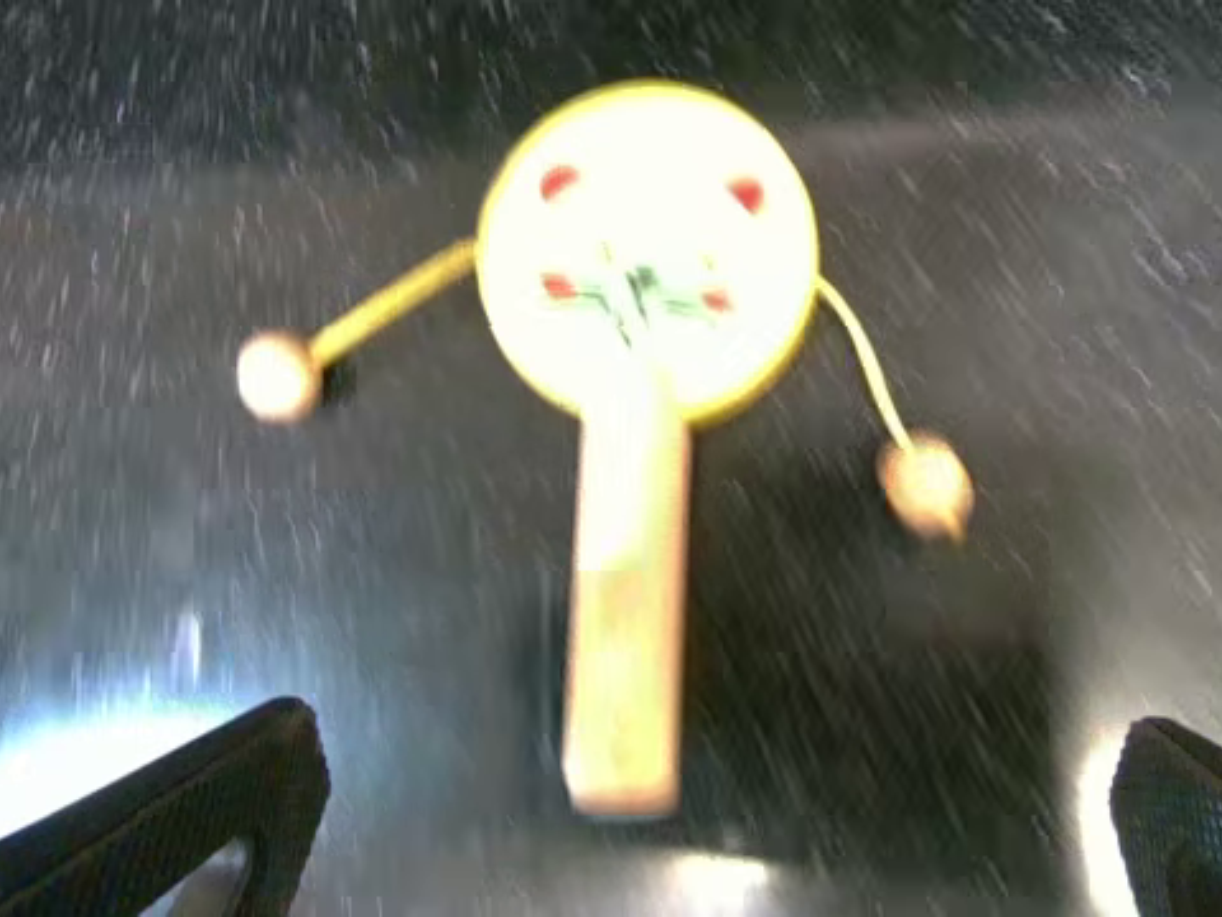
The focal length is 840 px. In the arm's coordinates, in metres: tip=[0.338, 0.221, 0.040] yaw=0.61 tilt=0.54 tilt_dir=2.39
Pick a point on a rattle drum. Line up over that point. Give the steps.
Rattle drum: at (642, 255)
Going straight down, the gripper lands at: (740, 682)
Gap right in the picture ≈ -0.013 m
Gap up in the picture ≈ 0.059 m
Picture right, in the arm's axes = (cos(yaw), sin(yaw)) = (cos(0.61), sin(0.61)) = (0.820, 0.573)
Picture up, in the arm's axes = (-sin(yaw), cos(yaw)) = (-0.573, 0.820)
Move = gap right × picture right + gap up × picture up = -0.013 × (0.820, 0.573) + 0.059 × (-0.573, 0.820) = (-0.044, 0.041) m
Goal = tip + move = (0.338, 0.221) + (-0.044, 0.041) = (0.294, 0.262) m
Distance to move = √((-0.044)² + 0.041²) = 0.060 m
Lined up already (within 0.02 m)? 0.060 ≥ 0.02, so no
